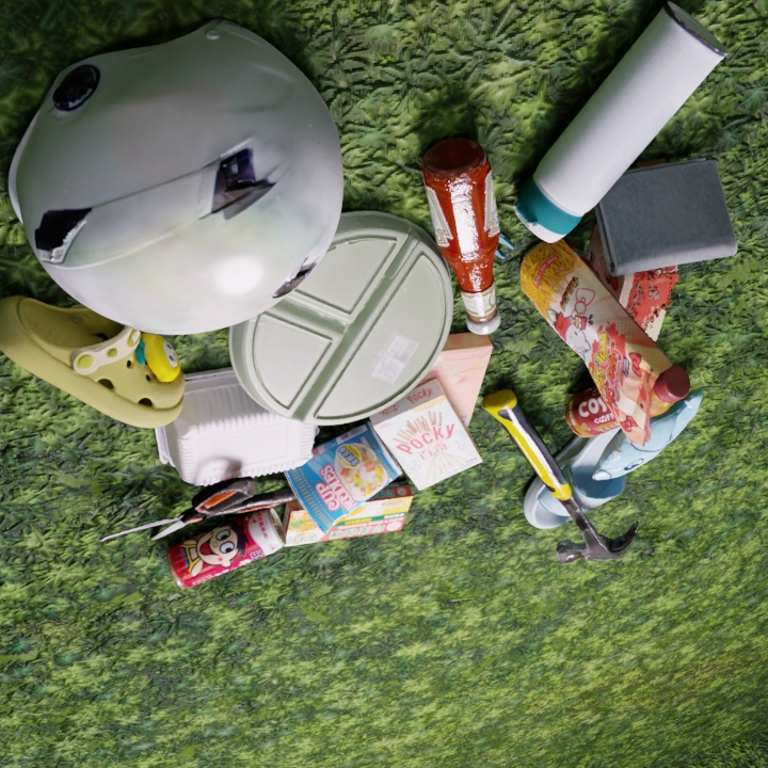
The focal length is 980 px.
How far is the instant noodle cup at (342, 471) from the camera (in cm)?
110.0
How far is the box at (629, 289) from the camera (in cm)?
102.7
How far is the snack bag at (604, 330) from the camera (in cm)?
95.4
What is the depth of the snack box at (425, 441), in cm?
110.4
